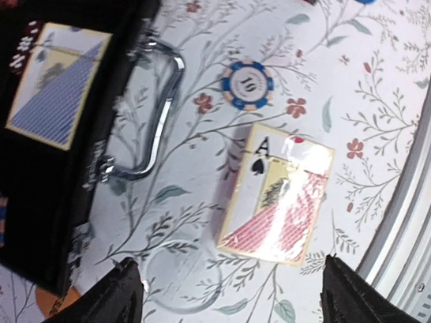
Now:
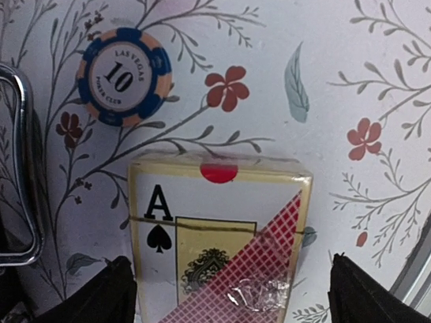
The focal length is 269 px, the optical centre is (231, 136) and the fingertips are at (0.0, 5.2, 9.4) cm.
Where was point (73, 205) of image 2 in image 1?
[186, 149]
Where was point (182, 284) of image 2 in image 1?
[262, 199]
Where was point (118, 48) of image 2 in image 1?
[251, 70]
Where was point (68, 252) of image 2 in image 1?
[163, 183]
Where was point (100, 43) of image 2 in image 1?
[242, 64]
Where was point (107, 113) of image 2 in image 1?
[237, 99]
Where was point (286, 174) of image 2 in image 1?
[326, 147]
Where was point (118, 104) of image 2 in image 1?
[244, 97]
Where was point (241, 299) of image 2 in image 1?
[291, 217]
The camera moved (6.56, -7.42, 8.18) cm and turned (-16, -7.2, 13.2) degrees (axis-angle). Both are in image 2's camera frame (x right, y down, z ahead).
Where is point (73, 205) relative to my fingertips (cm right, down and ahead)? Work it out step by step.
Same point in image 1: (186, 149)
Lens distortion: too large to triangulate
Depth: about 11.3 cm
Right of the camera: about -7.7 cm
Down from the camera: about 3.4 cm
Offset = (right, down, depth) - fingertips = (-7.7, 3.4, 11.3) - (0.0, 5.2, 9.4) = (-7.7, -1.8, 1.9) cm
Is that point where the fingertips would close? no
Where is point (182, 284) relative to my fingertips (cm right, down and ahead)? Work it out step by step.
Same point in image 1: (262, 199)
Lens distortion: too large to triangulate
Depth: about 9.4 cm
Right of the camera: about -1.9 cm
Down from the camera: about 5.9 cm
Offset = (right, down, depth) - fingertips = (-1.9, 5.9, 9.4) - (0.0, 5.2, 9.4) = (-1.9, 0.7, 0.0) cm
Is that point where the fingertips would close? yes
